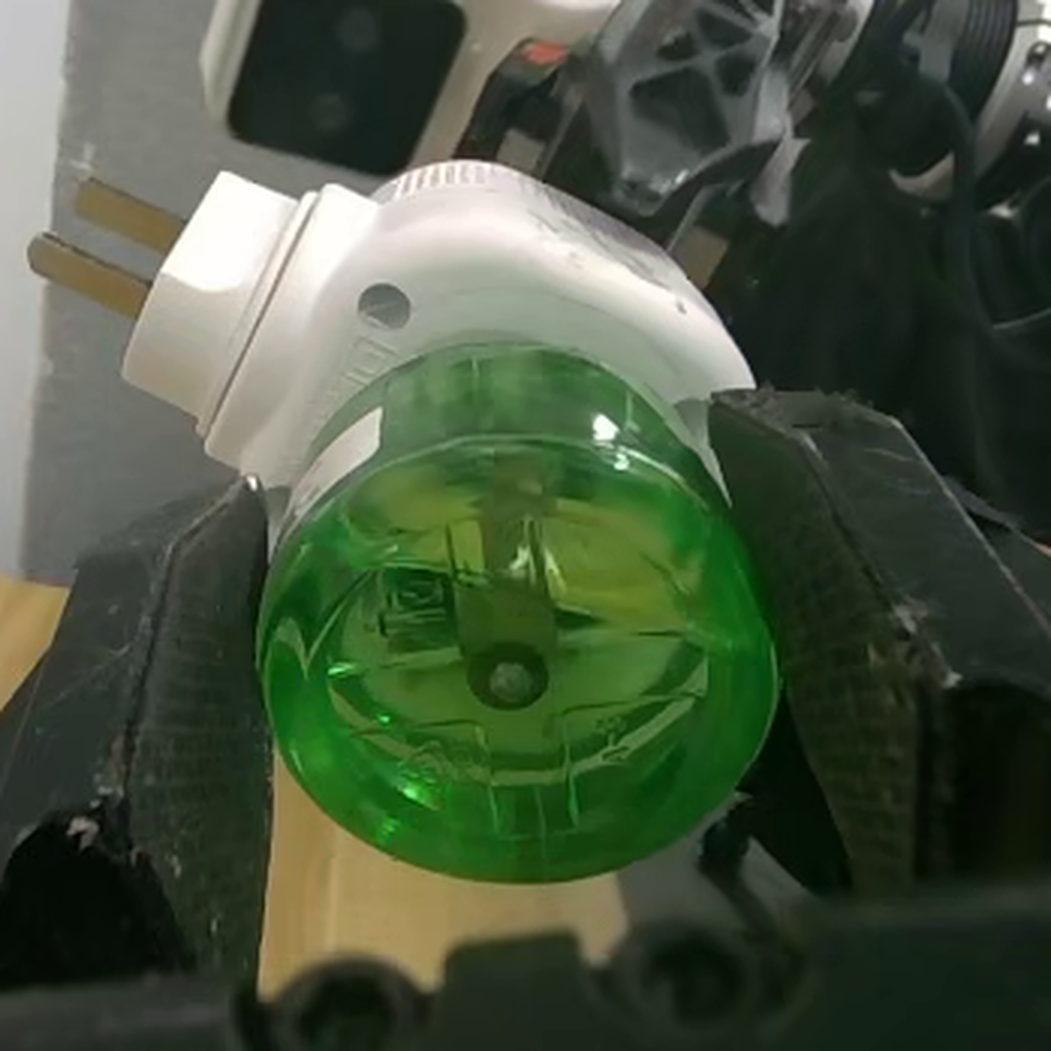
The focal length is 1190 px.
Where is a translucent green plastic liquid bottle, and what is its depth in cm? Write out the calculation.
Pixel: (513, 642)
Edge pixels: (426, 356), (578, 873)
Apparent size = √((578 − 426)² + (873 − 356)²) = 539 px
Physical size ≈ 4.6 cm
Depth = focal length × physical size / apparent size = 1190 × 4.6 / 539 = 10.2 cm
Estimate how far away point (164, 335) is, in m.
0.14
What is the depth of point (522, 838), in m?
0.10
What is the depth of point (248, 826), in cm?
8.6
